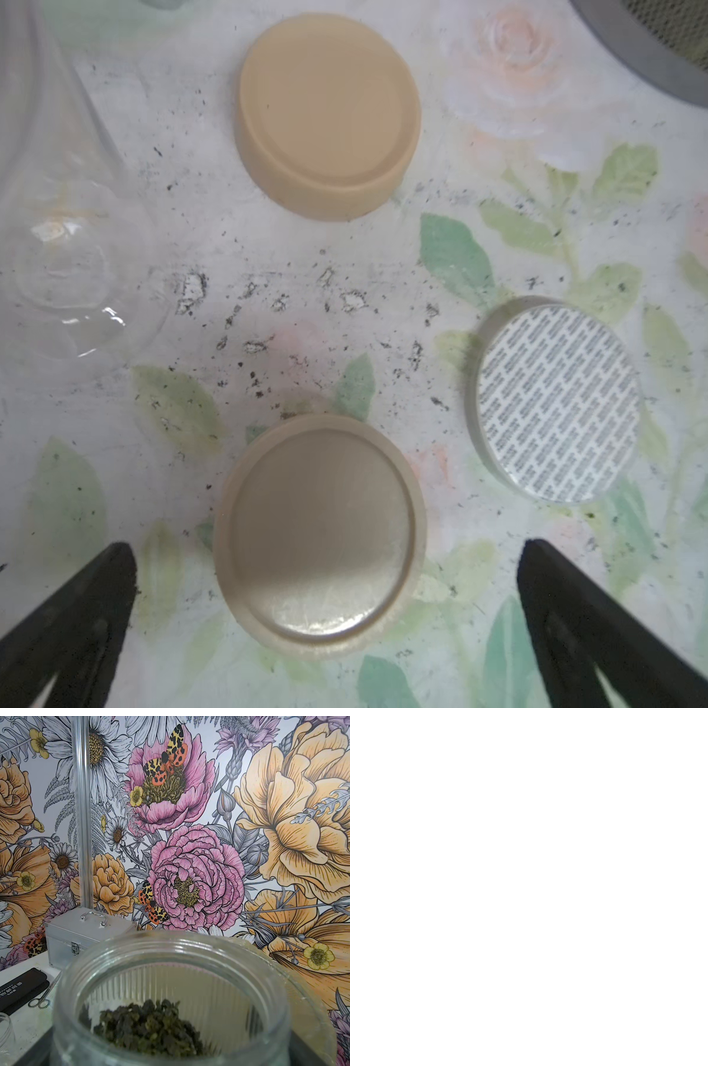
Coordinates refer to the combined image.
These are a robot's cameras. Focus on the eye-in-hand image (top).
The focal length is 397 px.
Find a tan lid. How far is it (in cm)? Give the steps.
Position in the image: (319, 533)
Edges: (215, 521), (425, 549)
Size in pixels = sqrt((425 - 215)^2 + (549 - 521)^2) = 212 px
Real size: about 7.6 cm
Distance from the camera = focal length * real size / size in pixels = 397 * 7.6 / 212 = 14.2 cm
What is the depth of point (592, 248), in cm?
19.8
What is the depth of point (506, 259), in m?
0.188
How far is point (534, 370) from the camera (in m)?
0.176
